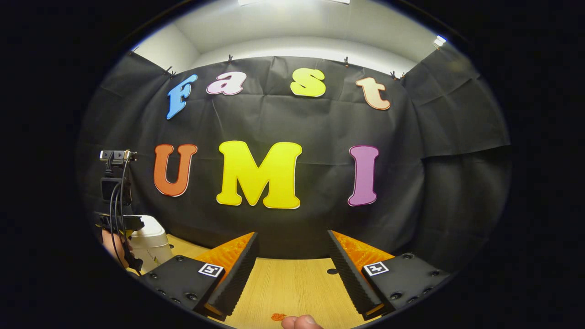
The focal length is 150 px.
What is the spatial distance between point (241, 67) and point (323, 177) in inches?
34.65

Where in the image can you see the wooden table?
[292, 283]

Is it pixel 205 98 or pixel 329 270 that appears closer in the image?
pixel 329 270

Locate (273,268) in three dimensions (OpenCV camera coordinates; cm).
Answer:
(-9.8, 53.6, 53.9)

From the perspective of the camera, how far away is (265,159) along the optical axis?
0.606 meters

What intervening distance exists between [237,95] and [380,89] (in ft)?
2.920

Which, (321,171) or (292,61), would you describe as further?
(292,61)

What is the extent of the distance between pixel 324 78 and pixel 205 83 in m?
0.727

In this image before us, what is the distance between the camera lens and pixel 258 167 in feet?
1.967

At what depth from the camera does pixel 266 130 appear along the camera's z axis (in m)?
0.624

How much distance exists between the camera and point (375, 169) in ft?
2.083

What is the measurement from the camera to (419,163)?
2.083ft

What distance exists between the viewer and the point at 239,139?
61.4cm

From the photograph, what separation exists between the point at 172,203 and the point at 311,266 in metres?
0.798

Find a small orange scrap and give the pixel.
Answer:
[278,316]

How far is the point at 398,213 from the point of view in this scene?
621mm

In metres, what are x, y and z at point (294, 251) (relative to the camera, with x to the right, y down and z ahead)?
(-0.001, 0.464, 0.619)

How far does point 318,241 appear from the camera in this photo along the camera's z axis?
618 mm

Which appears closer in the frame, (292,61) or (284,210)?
(284,210)
